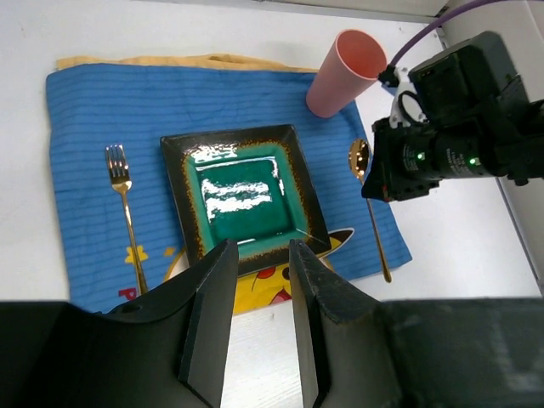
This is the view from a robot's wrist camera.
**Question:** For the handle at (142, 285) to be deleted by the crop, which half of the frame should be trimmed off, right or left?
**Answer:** Left.

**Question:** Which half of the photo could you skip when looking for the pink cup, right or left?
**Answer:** Left.

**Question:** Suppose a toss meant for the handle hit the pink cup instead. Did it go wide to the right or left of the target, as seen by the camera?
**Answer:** Right.

